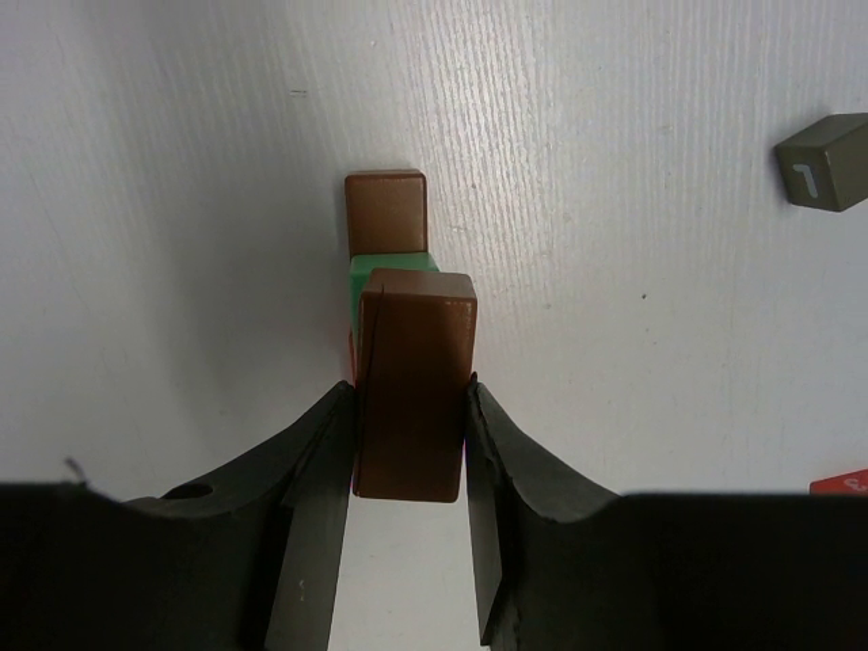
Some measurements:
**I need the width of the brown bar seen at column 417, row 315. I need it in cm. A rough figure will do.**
About 3 cm.

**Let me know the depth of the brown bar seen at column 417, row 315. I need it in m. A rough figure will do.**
It's roughly 0.13 m from the lens.

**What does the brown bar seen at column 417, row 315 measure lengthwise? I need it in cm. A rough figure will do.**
6 cm.

